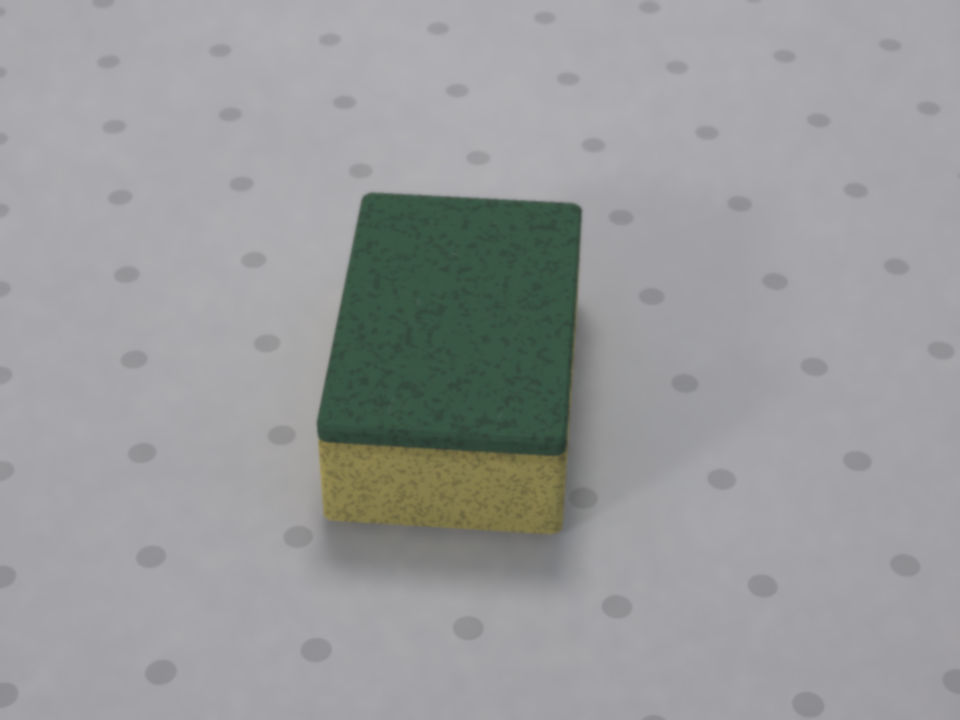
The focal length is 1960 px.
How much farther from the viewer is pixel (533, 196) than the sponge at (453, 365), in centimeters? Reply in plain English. That's about 10.5 cm.
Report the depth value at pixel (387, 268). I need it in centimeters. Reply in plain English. Somewhere near 51.0 cm.
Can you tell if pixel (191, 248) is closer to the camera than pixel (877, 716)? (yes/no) No.
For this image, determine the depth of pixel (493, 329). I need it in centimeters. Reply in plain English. About 49.2 cm from the camera.
